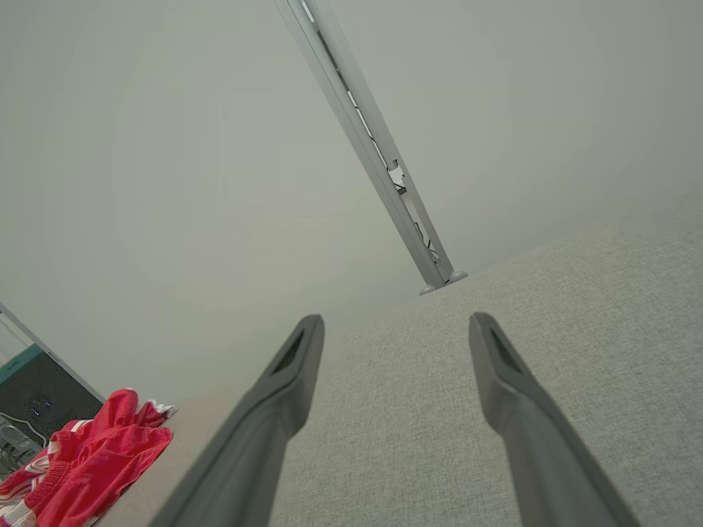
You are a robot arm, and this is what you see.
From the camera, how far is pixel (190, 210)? approx. 79.4 centimeters
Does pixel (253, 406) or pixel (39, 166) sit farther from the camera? pixel (39, 166)
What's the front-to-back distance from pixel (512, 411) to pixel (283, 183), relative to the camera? approx. 66.8 centimeters
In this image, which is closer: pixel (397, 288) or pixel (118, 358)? pixel (397, 288)
